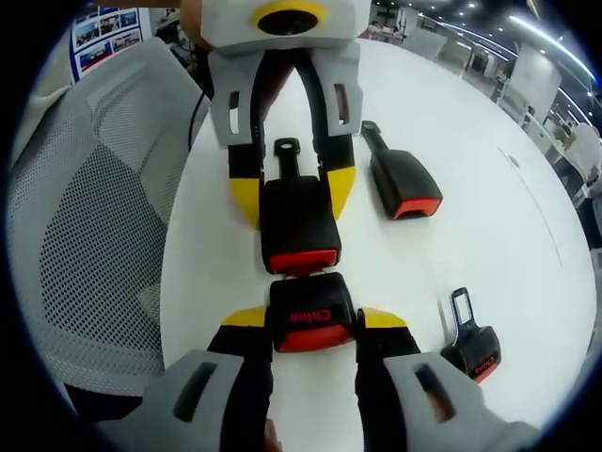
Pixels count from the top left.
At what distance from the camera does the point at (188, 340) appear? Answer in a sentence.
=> The camera is separated from the point at (188, 340) by 10.8 centimeters.
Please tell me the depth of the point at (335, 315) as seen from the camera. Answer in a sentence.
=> The distance from the camera to the point at (335, 315) is 10.1 centimeters.
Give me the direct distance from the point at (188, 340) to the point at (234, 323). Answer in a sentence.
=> From the point at (188, 340) to the point at (234, 323) it is 6.5 centimeters.
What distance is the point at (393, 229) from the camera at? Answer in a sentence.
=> Relative to the camera, the point at (393, 229) sits at a depth of 16.1 centimeters.
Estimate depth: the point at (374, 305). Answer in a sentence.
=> The point at (374, 305) is at a depth of 12.8 centimeters.
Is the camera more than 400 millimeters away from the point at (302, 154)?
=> No.
